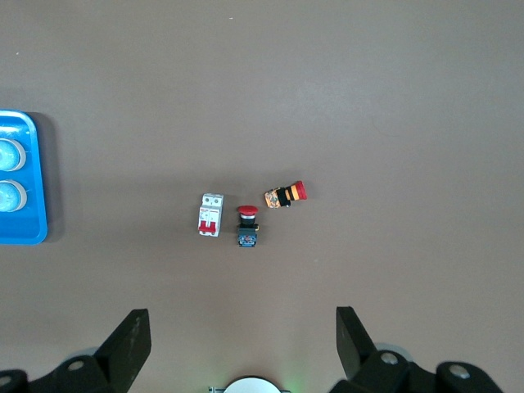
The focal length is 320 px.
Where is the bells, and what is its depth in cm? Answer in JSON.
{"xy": [9, 155], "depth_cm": 59.5}
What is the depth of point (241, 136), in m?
0.613
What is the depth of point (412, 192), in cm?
63.0
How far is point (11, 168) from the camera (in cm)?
60.7
